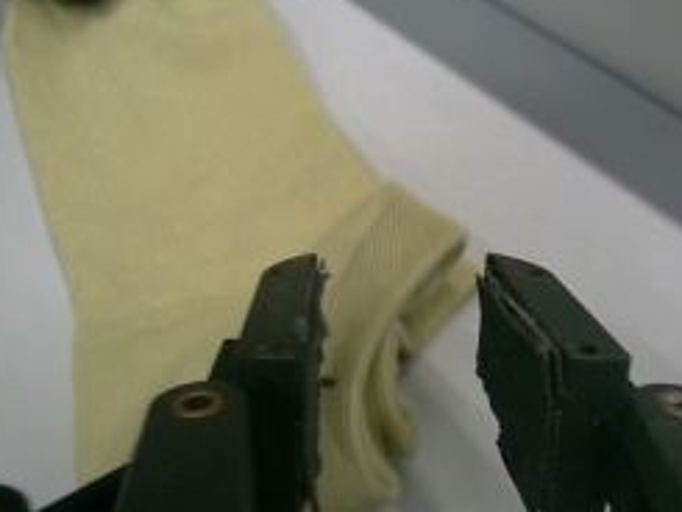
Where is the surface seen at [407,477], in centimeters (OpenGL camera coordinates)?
(1.4, -4.6, -12.3)

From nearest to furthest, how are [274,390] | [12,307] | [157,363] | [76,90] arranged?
[274,390] → [157,363] → [12,307] → [76,90]

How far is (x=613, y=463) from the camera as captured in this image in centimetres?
6.8

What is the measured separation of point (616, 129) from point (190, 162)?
0.116m

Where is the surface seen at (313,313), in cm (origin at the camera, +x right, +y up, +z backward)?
(-0.4, -0.8, -8.4)

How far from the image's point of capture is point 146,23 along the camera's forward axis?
7.44 inches

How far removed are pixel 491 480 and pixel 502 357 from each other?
0.050 metres

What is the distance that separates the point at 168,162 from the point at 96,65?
4.6 centimetres

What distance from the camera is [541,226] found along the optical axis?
15.0cm

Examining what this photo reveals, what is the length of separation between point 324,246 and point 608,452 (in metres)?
0.081

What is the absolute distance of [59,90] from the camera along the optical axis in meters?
0.184

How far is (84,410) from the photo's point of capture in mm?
135

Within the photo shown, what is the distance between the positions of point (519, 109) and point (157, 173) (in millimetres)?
102

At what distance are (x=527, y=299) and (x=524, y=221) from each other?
74 mm

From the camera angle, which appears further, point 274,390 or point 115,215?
point 115,215

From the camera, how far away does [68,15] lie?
0.193 metres

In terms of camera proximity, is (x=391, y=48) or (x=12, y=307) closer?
(x=12, y=307)

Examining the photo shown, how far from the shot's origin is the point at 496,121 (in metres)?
0.168

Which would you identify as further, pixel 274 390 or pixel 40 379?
pixel 40 379

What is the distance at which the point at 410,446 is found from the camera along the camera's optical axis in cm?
12.1

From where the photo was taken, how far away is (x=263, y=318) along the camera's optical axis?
79 mm

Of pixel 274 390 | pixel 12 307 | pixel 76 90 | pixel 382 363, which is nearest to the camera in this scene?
pixel 274 390

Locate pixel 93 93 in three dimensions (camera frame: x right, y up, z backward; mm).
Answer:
(-73, 48, -181)
